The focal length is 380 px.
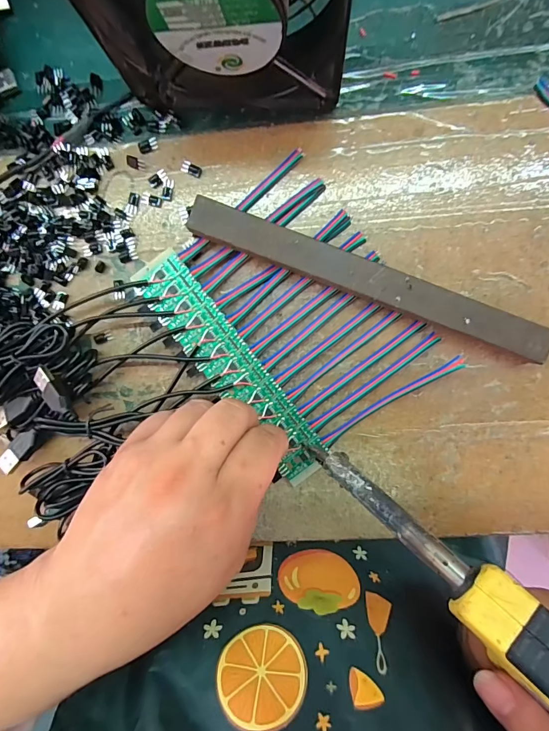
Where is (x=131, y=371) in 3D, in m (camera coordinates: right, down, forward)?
(-0.094, 0.004, 0.251)

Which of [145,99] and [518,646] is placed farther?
[145,99]

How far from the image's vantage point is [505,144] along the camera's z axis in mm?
221

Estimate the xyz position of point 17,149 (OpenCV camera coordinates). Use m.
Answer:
(-0.161, -0.134, 0.246)

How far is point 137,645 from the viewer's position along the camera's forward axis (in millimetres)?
161

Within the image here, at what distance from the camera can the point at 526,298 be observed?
226mm

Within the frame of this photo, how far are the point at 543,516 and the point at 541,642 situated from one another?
111 millimetres

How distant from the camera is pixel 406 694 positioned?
0.589 ft

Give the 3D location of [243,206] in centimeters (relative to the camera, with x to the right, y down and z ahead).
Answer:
(-1.9, -9.6, 23.6)

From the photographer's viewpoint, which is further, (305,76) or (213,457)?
(305,76)

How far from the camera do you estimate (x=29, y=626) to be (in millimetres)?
156

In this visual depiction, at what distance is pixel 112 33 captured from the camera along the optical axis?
19.8 centimetres

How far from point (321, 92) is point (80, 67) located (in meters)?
0.151

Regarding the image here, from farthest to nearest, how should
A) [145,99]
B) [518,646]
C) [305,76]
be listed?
[145,99] > [305,76] > [518,646]

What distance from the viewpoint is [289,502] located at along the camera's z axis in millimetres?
247

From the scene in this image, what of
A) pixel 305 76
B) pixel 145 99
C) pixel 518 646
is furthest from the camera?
pixel 145 99

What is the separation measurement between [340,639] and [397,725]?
4.1 cm

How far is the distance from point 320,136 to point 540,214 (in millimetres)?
135

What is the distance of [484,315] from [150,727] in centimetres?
26.8

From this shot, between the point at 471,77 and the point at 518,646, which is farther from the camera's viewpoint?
the point at 471,77

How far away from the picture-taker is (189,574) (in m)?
0.153

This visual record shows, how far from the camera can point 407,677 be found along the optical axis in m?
0.186

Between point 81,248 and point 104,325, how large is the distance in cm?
5.0
